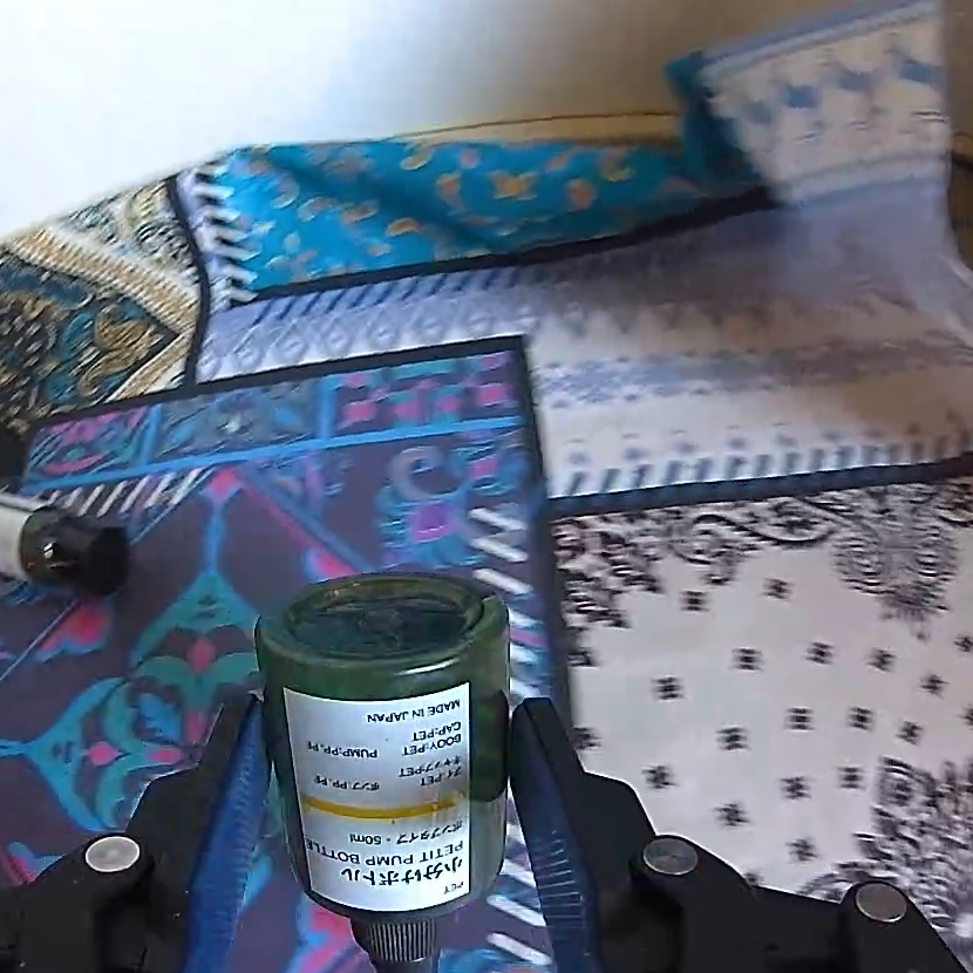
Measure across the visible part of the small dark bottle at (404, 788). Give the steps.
Real size ≈ 3.7 cm
Edges: (276, 788), (505, 788)
Size in the image = 505 - 276 = 229 px
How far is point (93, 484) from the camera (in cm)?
25.4
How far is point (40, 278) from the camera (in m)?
0.276
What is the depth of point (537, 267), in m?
0.259
